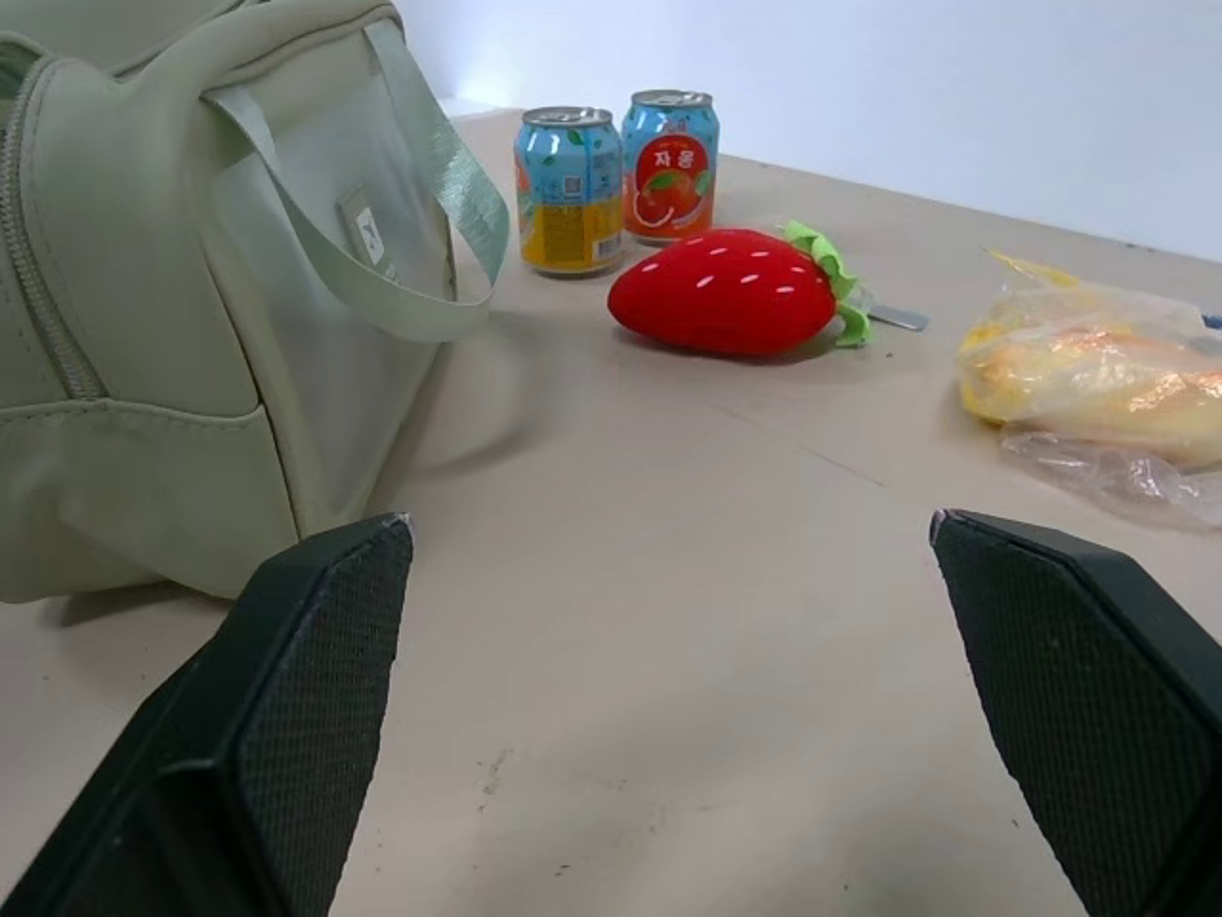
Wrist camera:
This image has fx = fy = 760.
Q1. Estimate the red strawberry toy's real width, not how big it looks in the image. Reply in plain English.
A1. The physical width of the red strawberry toy comes out to 5.9 centimeters.

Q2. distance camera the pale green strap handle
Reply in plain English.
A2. In camera coordinates, the pale green strap handle has a depth of 22.2 centimeters.

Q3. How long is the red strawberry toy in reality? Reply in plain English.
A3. The estimate for the length of the red strawberry toy is 11.6 centimeters.

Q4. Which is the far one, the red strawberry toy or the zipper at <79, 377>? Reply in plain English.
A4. Of the pair the red strawberry toy and the zipper at <79, 377>, the one farther out is the red strawberry toy.

